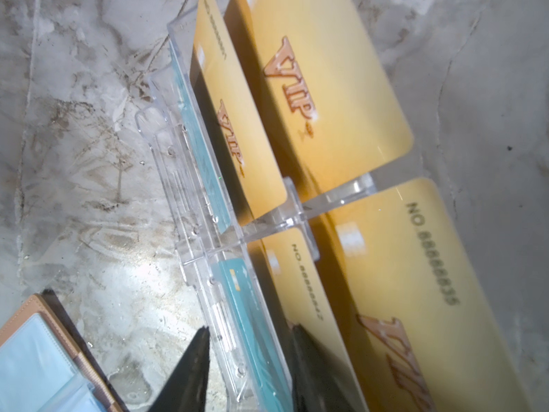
my fingertips and the teal card at (246, 310), less than 1.1 centimetres apart? Answer yes or no. No
